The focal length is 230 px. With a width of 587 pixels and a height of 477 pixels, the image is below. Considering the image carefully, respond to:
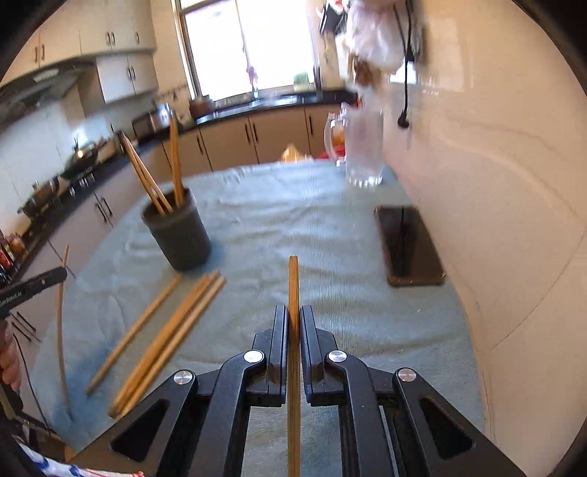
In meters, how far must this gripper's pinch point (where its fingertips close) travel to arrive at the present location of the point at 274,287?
0.146

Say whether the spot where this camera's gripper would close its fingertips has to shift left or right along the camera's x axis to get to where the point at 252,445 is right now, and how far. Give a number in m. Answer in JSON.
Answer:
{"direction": "left", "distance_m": 0.034}

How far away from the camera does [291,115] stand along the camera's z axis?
4.055 ft

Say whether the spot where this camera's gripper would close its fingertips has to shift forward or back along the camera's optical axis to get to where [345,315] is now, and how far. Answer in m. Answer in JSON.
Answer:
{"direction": "forward", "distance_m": 0.103}

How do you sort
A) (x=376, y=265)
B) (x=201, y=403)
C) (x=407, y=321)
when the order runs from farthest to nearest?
(x=376, y=265) → (x=407, y=321) → (x=201, y=403)

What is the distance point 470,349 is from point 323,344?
0.206 metres

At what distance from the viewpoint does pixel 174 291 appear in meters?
0.289

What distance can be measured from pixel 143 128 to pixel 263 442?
193.0 cm

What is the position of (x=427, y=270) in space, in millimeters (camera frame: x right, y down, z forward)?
(174, 21, 244)

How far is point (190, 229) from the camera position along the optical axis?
285mm

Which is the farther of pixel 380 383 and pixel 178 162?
pixel 178 162

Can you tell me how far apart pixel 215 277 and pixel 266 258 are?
0.248 feet

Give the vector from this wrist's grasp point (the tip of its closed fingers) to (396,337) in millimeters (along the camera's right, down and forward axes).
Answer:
(108, 50, 72)

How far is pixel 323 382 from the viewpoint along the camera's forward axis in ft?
0.229

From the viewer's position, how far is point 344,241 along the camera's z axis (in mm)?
318

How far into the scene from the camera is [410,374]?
64mm

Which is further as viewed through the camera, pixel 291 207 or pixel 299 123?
pixel 299 123

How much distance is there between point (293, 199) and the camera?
0.419 meters

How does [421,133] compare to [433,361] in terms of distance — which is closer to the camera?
[433,361]

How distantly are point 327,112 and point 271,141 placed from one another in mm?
421

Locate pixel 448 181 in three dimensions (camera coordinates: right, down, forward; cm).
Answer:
(34.0, -15.4, 37.5)

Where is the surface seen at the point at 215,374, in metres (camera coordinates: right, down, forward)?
(-0.028, 0.045, 0.072)

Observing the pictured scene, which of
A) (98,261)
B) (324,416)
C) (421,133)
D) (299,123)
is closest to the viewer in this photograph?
(324,416)

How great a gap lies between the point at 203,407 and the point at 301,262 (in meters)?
0.247

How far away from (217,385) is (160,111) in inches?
75.02

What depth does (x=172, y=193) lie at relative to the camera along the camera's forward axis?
0.988 feet

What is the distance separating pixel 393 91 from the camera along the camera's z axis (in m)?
0.549
